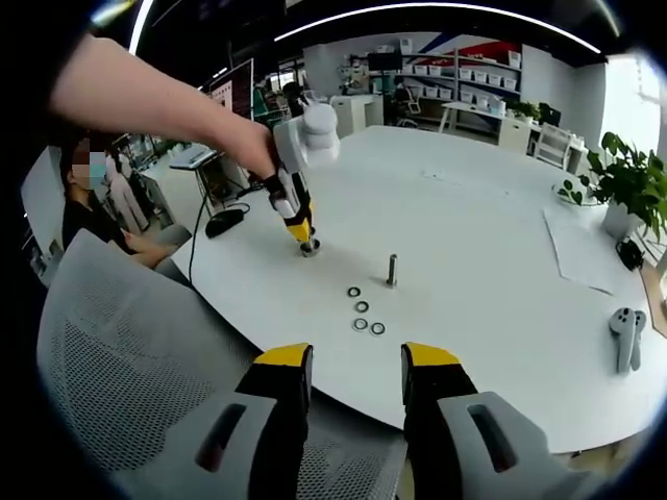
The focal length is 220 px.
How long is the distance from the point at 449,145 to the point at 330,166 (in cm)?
53.7

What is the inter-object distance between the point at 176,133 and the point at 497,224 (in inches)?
22.79

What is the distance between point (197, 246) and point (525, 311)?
69.5 cm

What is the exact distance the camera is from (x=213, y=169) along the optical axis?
1.960 meters

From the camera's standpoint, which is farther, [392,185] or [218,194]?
[218,194]

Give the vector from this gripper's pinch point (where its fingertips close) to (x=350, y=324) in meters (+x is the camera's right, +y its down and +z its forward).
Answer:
(-0.005, 0.047, 0.156)

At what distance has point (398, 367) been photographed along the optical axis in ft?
0.759

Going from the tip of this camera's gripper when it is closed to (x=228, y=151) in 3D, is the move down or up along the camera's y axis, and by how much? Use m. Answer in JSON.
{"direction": "up", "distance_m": 0.172}

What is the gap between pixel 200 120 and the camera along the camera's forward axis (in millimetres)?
171

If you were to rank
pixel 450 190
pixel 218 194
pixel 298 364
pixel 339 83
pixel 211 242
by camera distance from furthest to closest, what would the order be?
pixel 339 83
pixel 218 194
pixel 450 190
pixel 211 242
pixel 298 364

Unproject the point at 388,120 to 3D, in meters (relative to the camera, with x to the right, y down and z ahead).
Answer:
(0.833, -2.543, 3.768)

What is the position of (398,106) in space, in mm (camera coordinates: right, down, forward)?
(1047, -2834, 3638)

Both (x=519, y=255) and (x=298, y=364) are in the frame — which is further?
(x=519, y=255)

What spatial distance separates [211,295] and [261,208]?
0.278 m

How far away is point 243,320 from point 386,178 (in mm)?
498

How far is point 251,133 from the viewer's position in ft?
0.716

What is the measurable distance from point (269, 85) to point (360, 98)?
2059 mm

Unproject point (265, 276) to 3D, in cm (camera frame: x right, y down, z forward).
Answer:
(-14.2, 4.9, 36.6)

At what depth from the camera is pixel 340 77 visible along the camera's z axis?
12.337ft

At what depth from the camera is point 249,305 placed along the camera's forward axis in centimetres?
32.1

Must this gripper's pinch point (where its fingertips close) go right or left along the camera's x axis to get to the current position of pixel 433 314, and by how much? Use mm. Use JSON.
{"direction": "right", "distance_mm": 109}

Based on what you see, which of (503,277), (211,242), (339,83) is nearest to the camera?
(503,277)

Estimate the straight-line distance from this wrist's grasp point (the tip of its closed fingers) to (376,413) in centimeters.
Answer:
14.5

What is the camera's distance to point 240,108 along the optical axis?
58.5 centimetres

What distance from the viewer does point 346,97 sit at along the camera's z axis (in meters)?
3.171

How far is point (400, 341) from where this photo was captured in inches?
10.10

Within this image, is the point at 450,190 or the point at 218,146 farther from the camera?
the point at 450,190
